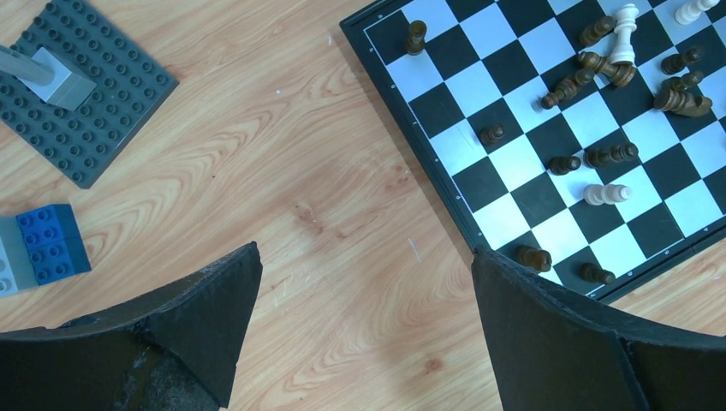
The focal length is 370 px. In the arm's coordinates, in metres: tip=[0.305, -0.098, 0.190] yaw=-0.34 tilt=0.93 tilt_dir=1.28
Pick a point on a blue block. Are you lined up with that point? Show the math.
Blue block: at (49, 226)
Where the gripper would land, going straight down: (376, 236)
Gap right in the image ≈ -0.278 m
Gap up in the image ≈ 0.004 m
Image right, in the arm's axes = (cos(yaw), sin(yaw)) = (cos(-0.34), sin(-0.34)) = (0.943, -0.333)
Image up, in the arm's axes = (-sin(yaw), cos(yaw)) = (0.333, 0.943)
Move = gap right · image right + gap up · image up = -0.278 · (0.943, -0.333) + 0.004 · (0.333, 0.943) = (-0.261, 0.096) m
New position = tip + move = (0.305, -0.098) + (-0.261, 0.096) = (0.044, -0.002) m
Length of the move = √((-0.261)² + 0.096²) = 0.278 m
Lined up (within 0.02 m)? 0.278 ≥ 0.02, so no
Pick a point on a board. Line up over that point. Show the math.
Board: at (497, 57)
Where the gripper would land, going straight down: (376, 236)
Gap right in the image ≈ 0.098 m
Gap up in the image ≈ 0.150 m
Image right, in the arm's axes = (cos(yaw), sin(yaw)) = (cos(-0.34), sin(-0.34)) = (0.943, -0.333)
Image up, in the arm's axes = (-sin(yaw), cos(yaw)) = (0.333, 0.943)
Move = gap right · image right + gap up · image up = 0.098 · (0.943, -0.333) + 0.150 · (0.333, 0.943) = (0.142, 0.109) m
New position = tip + move = (0.305, -0.098) + (0.142, 0.109) = (0.447, 0.011) m
Length of the move = √(0.142² + 0.109²) = 0.179 m
Lined up before the move (within 0.02 m)? 0.179 ≥ 0.02, so no
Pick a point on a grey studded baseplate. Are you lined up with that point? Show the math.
Grey studded baseplate: at (79, 137)
Where the gripper would land, going straight down: (376, 236)
Gap right in the image ≈ -0.264 m
Gap up in the image ≈ 0.083 m
Image right, in the arm's axes = (cos(yaw), sin(yaw)) = (cos(-0.34), sin(-0.34)) = (0.943, -0.333)
Image up, in the arm's axes = (-sin(yaw), cos(yaw)) = (0.333, 0.943)
Move = gap right · image right + gap up · image up = -0.264 · (0.943, -0.333) + 0.083 · (0.333, 0.943) = (-0.221, 0.166) m
New position = tip + move = (0.305, -0.098) + (-0.221, 0.166) = (0.084, 0.068) m
Length of the move = √((-0.221)² + 0.166²) = 0.276 m
Lined up (within 0.02 m)? 0.276 ≥ 0.02, so no
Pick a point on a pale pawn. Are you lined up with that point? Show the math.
Pale pawn: at (601, 194)
Where the gripper would land, going straight down: (376, 236)
Gap right in the image ≈ 0.174 m
Gap up in the image ≈ 0.037 m
Image right, in the arm's axes = (cos(yaw), sin(yaw)) = (cos(-0.34), sin(-0.34)) = (0.943, -0.333)
Image up, in the arm's axes = (-sin(yaw), cos(yaw)) = (0.333, 0.943)
Move = gap right · image right + gap up · image up = 0.174 · (0.943, -0.333) + 0.037 · (0.333, 0.943) = (0.176, -0.023) m
New position = tip + move = (0.305, -0.098) + (0.176, -0.023) = (0.481, -0.121) m
Length of the move = √(0.176² + (-0.023)²) = 0.177 m
Lined up (within 0.02 m)? 0.177 ≥ 0.02, so no
